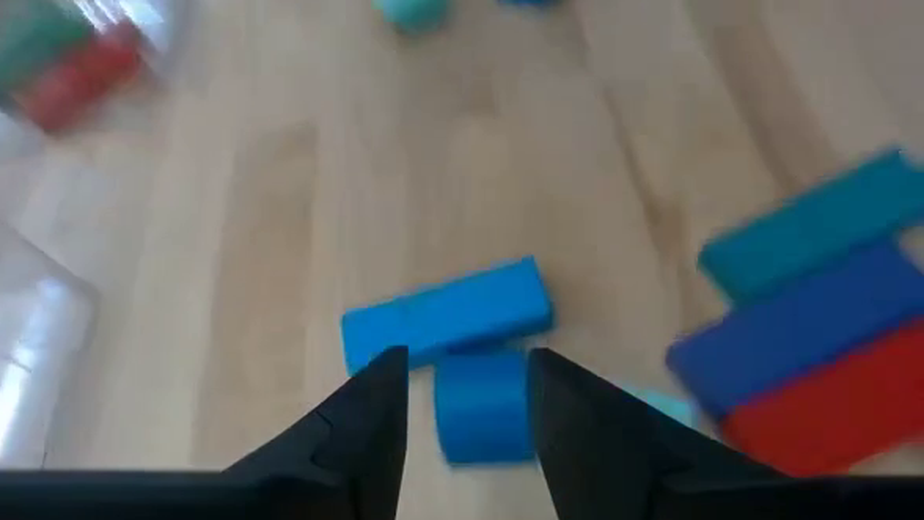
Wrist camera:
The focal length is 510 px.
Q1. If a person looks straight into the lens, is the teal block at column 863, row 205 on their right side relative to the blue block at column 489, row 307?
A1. no

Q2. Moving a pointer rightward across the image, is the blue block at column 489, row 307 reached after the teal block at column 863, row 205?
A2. no

